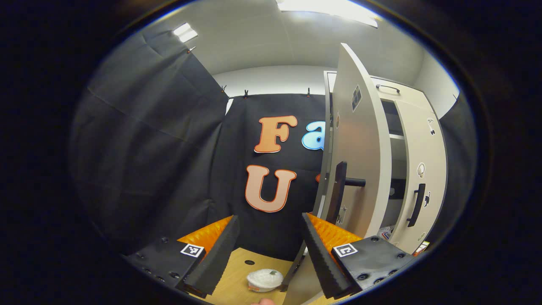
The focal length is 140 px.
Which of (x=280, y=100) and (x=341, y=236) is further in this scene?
(x=280, y=100)

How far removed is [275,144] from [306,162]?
0.25 metres

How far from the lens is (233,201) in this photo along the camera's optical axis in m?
0.91

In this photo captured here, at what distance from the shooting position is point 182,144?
66.9 cm

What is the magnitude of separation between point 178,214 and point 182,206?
2.90 inches

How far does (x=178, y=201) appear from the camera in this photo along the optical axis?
637mm

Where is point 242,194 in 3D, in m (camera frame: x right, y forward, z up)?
(-0.196, 0.895, -0.310)

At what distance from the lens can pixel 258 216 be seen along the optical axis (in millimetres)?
821

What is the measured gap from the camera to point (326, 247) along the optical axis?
7.3cm

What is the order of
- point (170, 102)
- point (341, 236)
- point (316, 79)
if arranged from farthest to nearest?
point (316, 79), point (170, 102), point (341, 236)

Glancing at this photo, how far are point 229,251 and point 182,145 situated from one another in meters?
0.77

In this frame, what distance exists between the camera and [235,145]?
100.1 centimetres

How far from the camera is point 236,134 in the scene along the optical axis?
1.02 metres

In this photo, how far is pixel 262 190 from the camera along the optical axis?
0.86 m

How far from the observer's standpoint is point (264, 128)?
3.221ft

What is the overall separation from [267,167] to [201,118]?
0.60 m

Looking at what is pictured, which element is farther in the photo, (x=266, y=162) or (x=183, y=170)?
(x=266, y=162)

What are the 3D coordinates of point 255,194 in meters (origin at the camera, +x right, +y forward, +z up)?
(-0.097, 0.861, -0.291)

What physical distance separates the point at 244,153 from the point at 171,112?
1.964ft

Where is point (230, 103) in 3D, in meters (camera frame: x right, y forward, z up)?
(-0.379, 1.175, 0.564)

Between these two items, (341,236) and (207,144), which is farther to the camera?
(207,144)

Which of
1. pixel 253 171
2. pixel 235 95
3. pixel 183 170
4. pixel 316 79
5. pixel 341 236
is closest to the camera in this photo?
pixel 341 236

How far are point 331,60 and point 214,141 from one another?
7.411ft
